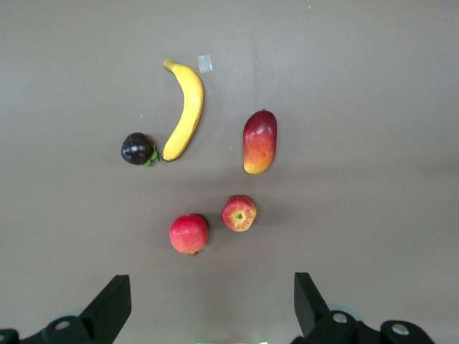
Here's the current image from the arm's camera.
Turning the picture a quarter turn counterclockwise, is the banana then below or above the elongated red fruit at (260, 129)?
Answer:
Below
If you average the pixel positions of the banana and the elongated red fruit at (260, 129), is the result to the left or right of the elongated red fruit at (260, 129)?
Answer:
Left
